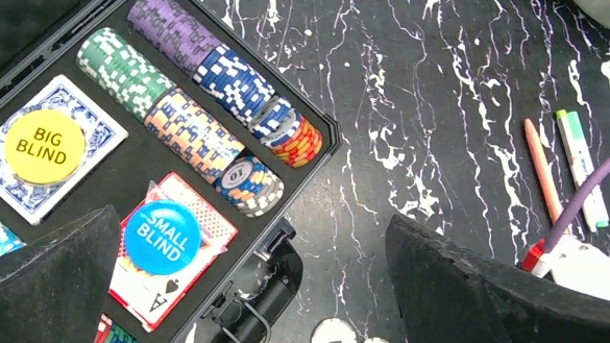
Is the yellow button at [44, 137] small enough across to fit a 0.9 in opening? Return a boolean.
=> False
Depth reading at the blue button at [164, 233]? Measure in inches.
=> Approx. 11.8 in
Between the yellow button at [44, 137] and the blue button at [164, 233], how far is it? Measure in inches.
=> Approx. 4.0 in
